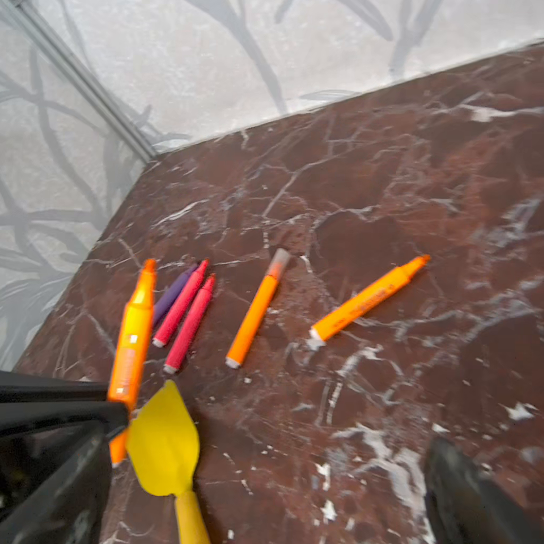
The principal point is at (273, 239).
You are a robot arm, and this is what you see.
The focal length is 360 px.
[request] Measured from the gripper fingertips, where does the yellow shovel sit? Use cm and the camera axes x forward, y left, z up, and give x, y, z.
[reply] [25.0, 9.6, -12.7]
